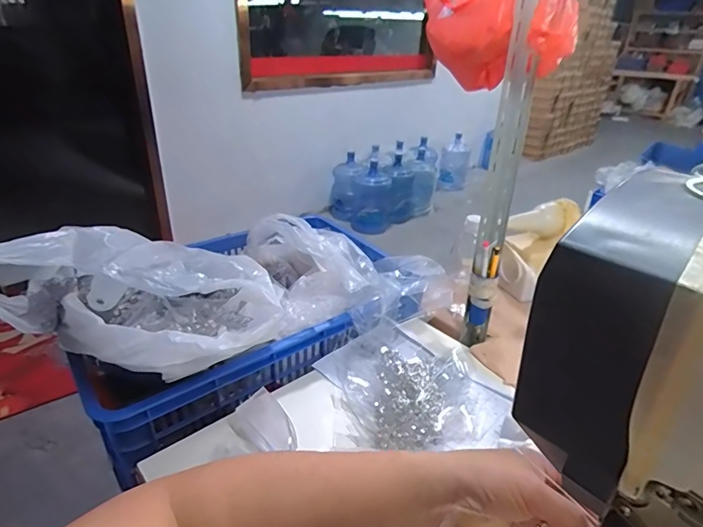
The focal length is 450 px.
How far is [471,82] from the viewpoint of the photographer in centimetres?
68.4

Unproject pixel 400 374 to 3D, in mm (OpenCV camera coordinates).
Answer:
(70, 160, 641)

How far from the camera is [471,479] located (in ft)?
0.988

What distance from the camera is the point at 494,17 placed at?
0.540 metres

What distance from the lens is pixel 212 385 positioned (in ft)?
2.047

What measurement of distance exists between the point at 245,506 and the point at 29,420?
5.206ft

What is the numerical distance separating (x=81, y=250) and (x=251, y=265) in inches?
10.15

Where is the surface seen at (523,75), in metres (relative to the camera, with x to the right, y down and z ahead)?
(0.242, -0.265, 0.630)

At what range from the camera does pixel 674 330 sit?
0.165 metres

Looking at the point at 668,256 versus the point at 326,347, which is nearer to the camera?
the point at 668,256

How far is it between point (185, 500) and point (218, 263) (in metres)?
0.456

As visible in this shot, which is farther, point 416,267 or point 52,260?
point 416,267

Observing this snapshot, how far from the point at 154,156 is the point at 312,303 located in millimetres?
1933

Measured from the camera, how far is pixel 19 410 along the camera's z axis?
1570 millimetres

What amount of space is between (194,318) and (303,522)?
39.1 cm

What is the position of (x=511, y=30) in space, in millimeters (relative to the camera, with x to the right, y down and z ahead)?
(212, -308, 593)

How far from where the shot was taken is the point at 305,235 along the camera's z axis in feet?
3.143

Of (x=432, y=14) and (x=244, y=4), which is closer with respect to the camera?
(x=432, y=14)

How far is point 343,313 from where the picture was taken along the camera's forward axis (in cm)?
74.9

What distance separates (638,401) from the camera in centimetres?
18.3

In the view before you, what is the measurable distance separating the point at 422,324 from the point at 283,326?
266 mm

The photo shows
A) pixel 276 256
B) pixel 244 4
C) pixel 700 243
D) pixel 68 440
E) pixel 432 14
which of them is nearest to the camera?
pixel 700 243

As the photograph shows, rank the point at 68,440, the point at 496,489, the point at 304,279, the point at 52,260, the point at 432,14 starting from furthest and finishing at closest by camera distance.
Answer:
the point at 68,440 → the point at 304,279 → the point at 52,260 → the point at 432,14 → the point at 496,489
